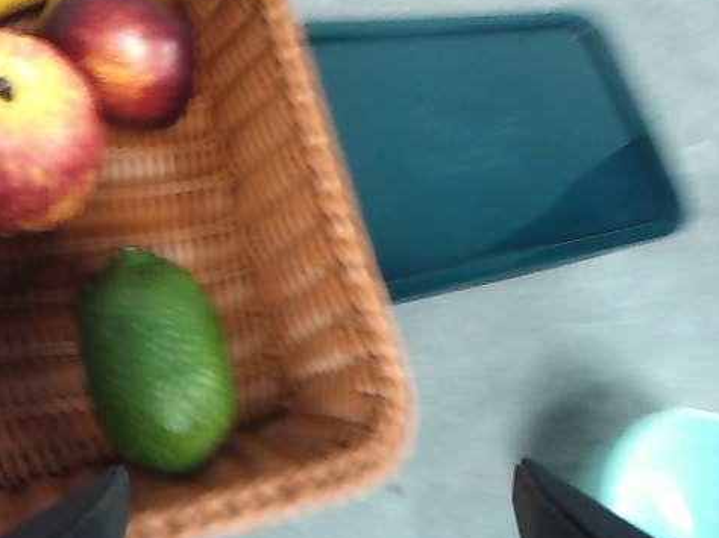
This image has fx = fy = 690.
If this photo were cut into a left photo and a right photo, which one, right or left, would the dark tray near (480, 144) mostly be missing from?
left
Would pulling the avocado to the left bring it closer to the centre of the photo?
no
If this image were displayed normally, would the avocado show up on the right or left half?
left
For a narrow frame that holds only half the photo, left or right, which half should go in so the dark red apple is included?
left
